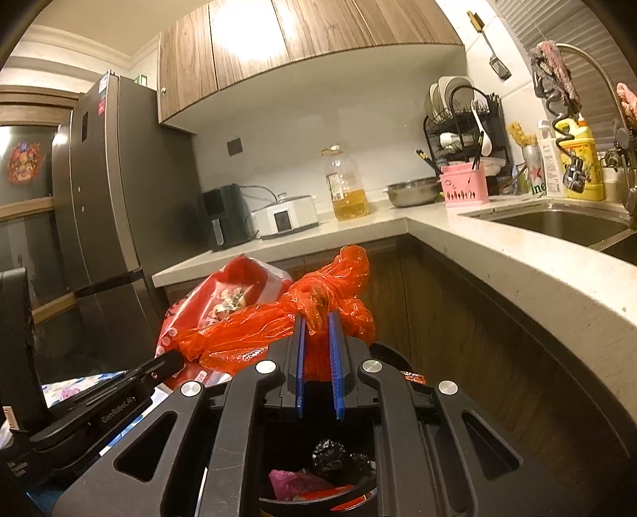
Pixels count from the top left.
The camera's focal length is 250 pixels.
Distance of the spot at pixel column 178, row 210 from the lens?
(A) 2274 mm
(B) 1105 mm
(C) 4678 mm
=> B
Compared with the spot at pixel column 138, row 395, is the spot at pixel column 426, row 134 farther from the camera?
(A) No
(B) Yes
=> B
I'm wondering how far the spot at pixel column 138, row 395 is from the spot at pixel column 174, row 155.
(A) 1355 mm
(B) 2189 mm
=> A
